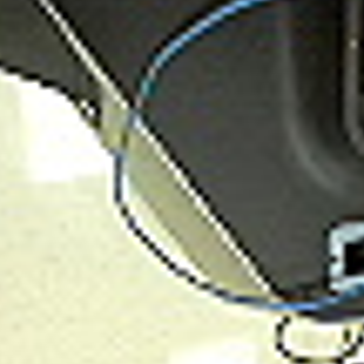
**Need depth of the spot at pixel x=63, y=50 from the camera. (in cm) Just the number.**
43.7

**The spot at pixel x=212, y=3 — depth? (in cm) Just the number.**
40.9

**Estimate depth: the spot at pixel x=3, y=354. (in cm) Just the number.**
78.7

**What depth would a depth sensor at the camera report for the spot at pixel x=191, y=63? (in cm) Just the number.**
41.1

